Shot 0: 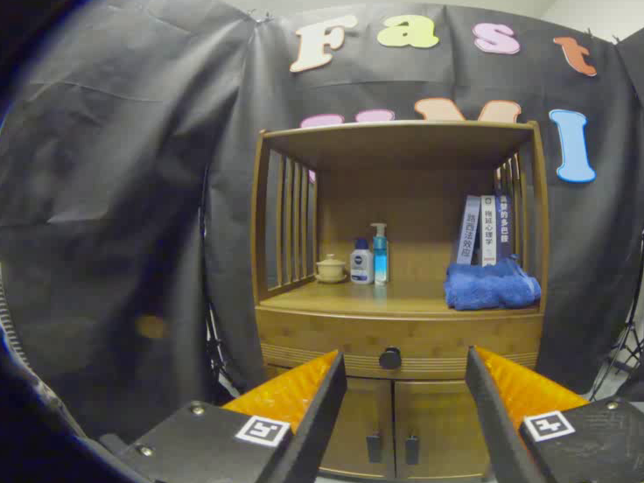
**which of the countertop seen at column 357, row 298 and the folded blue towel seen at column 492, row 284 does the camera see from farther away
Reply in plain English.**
Of the two, the countertop seen at column 357, row 298 and the folded blue towel seen at column 492, row 284, the farther is the countertop.

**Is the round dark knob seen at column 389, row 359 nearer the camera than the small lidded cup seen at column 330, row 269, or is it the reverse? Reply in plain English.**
In the comparison between the round dark knob seen at column 389, row 359 and the small lidded cup seen at column 330, row 269, the closer to the camera is the round dark knob.

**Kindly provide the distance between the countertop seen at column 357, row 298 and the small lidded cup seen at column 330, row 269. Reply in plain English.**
The segment joining the countertop seen at column 357, row 298 and the small lidded cup seen at column 330, row 269 has a length of 7.7 inches.

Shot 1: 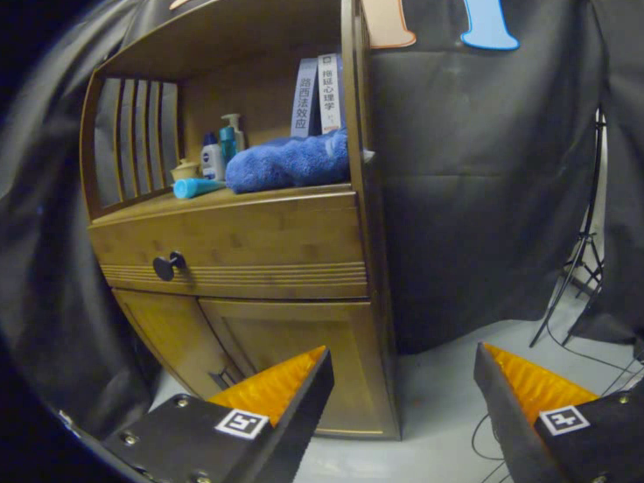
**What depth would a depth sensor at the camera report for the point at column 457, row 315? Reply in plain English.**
The camera depth at the point at column 457, row 315 is 31.1 inches.

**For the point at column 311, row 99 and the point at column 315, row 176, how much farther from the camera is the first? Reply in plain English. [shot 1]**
Relative to the point at column 315, row 176, the point at column 311, row 99 is further back by 6.1 inches.

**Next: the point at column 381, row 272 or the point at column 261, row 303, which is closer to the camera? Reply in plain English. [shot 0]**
Of the point at column 381, row 272 and the point at column 261, row 303, the shallower in depth is the point at column 261, row 303.

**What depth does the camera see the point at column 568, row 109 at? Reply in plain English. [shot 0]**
The distance from the camera to the point at column 568, row 109 is 24.6 inches.

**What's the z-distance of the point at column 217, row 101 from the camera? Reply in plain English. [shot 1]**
Relative to the camera, the point at column 217, row 101 sits at a depth of 26.3 inches.

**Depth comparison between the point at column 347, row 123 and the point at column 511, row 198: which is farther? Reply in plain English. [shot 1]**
Between the point at column 347, row 123 and the point at column 511, row 198, the one lying at greater depth is the point at column 511, row 198.

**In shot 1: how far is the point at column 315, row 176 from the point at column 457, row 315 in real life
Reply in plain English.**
A straight line from the point at column 457, row 315 to the point at column 315, row 176 would be 28.6 inches long.

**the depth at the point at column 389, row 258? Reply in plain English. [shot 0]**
The estimated depth of the point at column 389, row 258 from the camera is 32.8 inches.

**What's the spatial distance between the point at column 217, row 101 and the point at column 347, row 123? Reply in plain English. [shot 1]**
Going straight from the point at column 217, row 101 to the point at column 347, row 123 covers 23.0 inches.

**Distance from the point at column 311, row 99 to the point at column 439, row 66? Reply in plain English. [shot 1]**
A string stretched from the point at column 439, row 66 to the point at column 311, row 99 would measure 14.3 inches.

